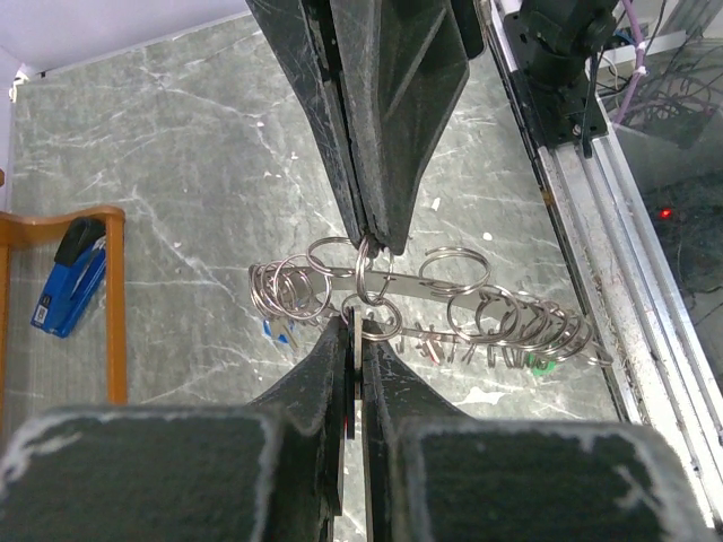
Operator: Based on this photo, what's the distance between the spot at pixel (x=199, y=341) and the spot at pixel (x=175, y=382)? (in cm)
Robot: 5.4 cm
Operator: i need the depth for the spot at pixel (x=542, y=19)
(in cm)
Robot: 43.9 cm
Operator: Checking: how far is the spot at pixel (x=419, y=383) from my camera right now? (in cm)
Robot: 9.2 cm
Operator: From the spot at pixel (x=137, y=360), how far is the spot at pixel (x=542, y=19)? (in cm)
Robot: 58.8 cm
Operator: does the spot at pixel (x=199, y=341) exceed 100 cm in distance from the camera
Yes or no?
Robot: no
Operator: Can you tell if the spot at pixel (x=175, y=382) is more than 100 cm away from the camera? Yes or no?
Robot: no
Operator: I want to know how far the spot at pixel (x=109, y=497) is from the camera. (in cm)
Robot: 3.0 cm
